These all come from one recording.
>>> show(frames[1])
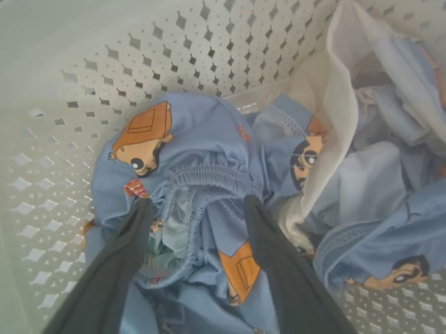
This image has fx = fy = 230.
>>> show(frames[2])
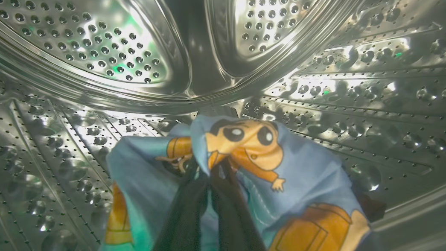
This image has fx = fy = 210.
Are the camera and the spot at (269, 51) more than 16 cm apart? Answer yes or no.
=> yes
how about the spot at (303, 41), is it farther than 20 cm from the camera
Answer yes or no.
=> yes
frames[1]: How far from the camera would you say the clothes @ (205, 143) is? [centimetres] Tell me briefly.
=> 11.5 cm, roughly.
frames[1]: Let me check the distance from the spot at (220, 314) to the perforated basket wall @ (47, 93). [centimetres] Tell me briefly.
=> About 14.8 cm, straight-line.
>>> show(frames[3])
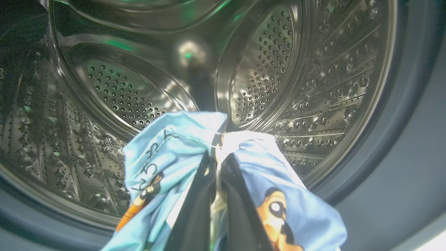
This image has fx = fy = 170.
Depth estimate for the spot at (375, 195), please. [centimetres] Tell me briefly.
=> 12.3 cm.
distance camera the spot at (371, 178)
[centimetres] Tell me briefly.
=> Close to 13.0 cm.
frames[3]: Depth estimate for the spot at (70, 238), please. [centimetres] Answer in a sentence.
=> That's 15.1 cm.
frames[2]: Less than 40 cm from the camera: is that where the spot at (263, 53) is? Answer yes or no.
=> yes
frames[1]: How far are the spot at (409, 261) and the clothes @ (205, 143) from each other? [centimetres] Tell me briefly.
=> Looks like 10.9 cm.
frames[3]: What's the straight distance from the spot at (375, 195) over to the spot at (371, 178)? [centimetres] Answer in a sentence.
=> It comes to 1.3 cm.
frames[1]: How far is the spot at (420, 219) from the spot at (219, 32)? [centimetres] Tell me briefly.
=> approx 13.0 cm
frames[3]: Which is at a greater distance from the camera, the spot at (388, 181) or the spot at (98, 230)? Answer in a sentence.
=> The spot at (98, 230) is farther.
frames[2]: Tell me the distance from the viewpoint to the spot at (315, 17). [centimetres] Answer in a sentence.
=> The spot at (315, 17) sits about 24.8 cm away.
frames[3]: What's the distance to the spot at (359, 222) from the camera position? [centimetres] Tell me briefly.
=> 12.8 cm or so.
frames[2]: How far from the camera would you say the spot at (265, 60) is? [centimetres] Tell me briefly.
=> 28.9 cm.
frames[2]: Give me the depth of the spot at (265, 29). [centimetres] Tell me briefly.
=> Estimated at 26.0 cm.
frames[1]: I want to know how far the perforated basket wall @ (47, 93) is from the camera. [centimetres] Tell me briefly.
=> Approximately 11.2 cm.
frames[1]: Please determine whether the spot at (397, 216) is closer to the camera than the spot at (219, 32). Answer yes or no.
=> yes
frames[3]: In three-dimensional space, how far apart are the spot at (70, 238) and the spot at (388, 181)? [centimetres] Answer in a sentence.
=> That's roughly 27.2 cm.
